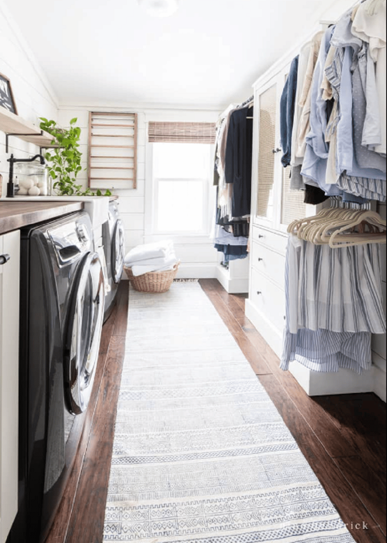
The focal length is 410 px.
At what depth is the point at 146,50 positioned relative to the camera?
3.44m

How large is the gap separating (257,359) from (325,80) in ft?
5.32

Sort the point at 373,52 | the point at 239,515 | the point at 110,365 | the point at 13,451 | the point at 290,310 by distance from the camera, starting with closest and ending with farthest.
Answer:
1. the point at 373,52
2. the point at 13,451
3. the point at 239,515
4. the point at 290,310
5. the point at 110,365

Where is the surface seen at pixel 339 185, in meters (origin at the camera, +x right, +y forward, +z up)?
(0.52, 1.46, 0.30)

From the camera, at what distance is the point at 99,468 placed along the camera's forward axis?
151cm

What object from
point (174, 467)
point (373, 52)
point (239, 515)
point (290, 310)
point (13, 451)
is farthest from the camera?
point (290, 310)

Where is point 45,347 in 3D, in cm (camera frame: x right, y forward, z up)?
(-38, 105, -19)

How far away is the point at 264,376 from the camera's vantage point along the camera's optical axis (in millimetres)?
2301

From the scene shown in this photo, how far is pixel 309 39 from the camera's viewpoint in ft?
6.28

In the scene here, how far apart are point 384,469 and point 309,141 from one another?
4.79ft

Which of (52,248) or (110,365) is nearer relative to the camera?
(52,248)

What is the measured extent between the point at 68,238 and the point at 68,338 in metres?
0.31

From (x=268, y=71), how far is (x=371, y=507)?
9.40 ft

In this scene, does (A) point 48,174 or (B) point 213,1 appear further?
(A) point 48,174

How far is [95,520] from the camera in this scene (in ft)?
4.13

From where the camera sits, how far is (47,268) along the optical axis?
1.05m

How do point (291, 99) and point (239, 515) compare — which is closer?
point (239, 515)

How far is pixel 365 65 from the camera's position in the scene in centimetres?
114

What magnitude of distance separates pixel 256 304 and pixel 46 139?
2.15 meters

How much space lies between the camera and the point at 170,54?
3.52 m

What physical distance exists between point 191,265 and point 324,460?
3.67 m

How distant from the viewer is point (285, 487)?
4.60 ft

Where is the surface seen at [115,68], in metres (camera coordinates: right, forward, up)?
(-0.72, 3.81, 1.88)
